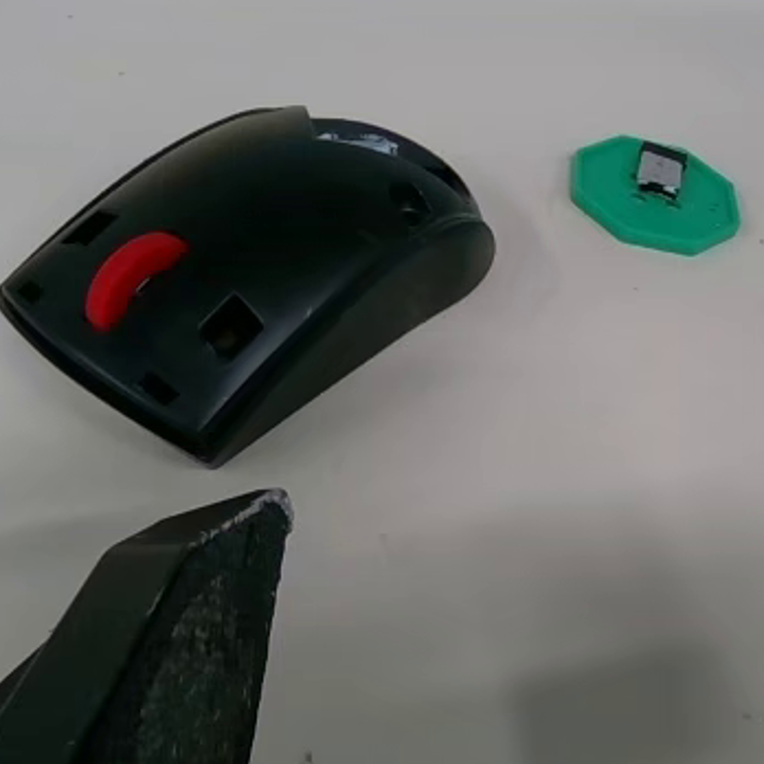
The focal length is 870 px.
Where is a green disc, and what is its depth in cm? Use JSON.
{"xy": [694, 220], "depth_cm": 22.4}
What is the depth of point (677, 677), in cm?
14.2
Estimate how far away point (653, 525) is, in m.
0.161
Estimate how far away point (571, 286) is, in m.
0.203
